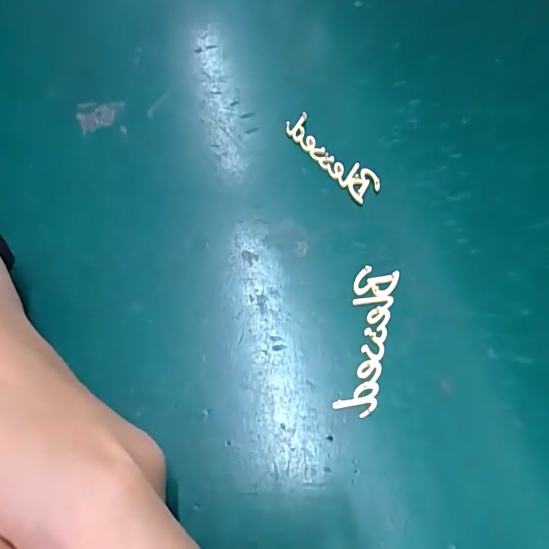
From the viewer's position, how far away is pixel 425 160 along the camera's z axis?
0.235m

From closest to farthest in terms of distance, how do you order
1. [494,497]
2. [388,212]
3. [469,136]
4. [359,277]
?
[494,497], [359,277], [388,212], [469,136]

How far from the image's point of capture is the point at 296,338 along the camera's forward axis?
0.600 feet

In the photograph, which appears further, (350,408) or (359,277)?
(359,277)

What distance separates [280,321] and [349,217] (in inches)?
2.58

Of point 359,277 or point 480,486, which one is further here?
point 359,277

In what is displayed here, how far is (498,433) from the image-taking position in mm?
164

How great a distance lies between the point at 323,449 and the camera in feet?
0.531

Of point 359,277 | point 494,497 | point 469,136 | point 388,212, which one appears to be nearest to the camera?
point 494,497

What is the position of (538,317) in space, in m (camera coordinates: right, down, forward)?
(0.113, 0.018, 0.187)

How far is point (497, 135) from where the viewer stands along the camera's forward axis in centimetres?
24.8

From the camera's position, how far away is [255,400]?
171mm

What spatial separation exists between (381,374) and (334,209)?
8.4 centimetres

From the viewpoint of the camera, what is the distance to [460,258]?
0.203 metres

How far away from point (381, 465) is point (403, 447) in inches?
0.43

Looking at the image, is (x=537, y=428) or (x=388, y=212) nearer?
(x=537, y=428)

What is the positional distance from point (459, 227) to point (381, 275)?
0.164ft

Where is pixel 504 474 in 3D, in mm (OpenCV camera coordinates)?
(83, 72, 157)

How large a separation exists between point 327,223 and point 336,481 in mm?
114

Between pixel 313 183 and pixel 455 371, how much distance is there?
4.42 inches

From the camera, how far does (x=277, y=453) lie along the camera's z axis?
16.2cm

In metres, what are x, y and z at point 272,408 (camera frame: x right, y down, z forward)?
(-0.001, 0.052, 0.170)

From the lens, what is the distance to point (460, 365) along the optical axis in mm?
176
